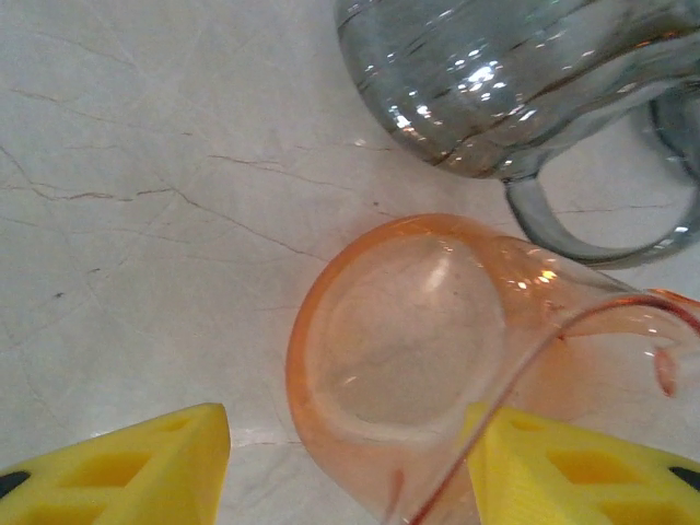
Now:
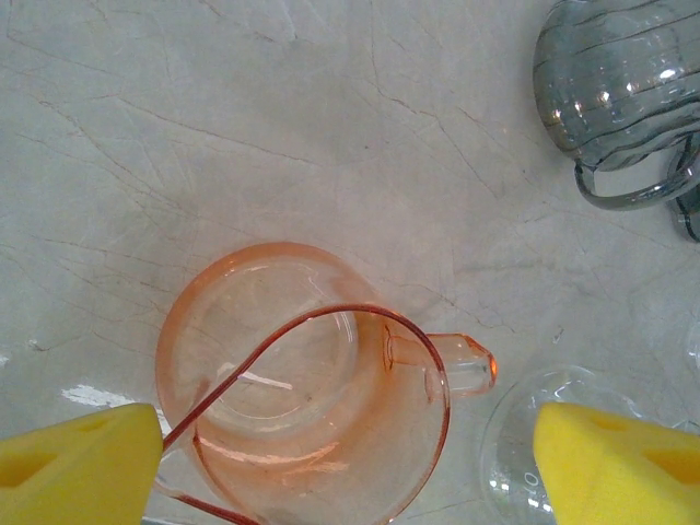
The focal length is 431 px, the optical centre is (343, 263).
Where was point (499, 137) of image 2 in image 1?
[310, 171]
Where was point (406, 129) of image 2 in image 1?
[123, 234]
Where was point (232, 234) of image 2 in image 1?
out of view
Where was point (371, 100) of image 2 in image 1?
[32, 215]
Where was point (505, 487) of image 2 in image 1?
out of view
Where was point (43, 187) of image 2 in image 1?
out of view
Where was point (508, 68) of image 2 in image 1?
[287, 48]
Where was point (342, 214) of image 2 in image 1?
[63, 410]
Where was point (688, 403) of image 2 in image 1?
out of view
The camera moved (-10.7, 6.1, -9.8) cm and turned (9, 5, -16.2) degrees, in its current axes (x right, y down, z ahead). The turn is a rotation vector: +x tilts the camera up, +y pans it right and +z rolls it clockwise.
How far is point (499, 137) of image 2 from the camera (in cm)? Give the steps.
Match in image 1: (310, 171)
Lens distortion: small
Corrected for the turn = (310, 171) rotated by (-9, -5, 16.2) degrees = (291, 228)
Parallax in x = 291 - 499 = -208 px
Pixels from centre = 291 - 343 = -52 px
Depth = (focal length × move right - pixels from centre × move ahead) / parallax = (431 × (-10.7) - (-52) × (-9.8)) / (-208) = (-4611.7 - 509.6) / (-208) = -5121.3 / (-208) = 24.6 cm
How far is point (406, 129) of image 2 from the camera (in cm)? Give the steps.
Match in image 1: (123, 234)
Lens distortion: small
Corrected for the turn = (123, 234) rotated by (-9, -5, 16.2) degrees = (84, 233)
Parallax in x = 84 - 406 = -322 px
Pixels from centre = 84 - 343 = -259 px
Depth = (focal length × move right - pixels from centre × move ahead) / parallax = (431 × (-10.7) - (-259) × (-9.8)) / (-322) = (-4611.7 - 2538.2) / (-322) = -7149.9 / (-322) = 22.2 cm
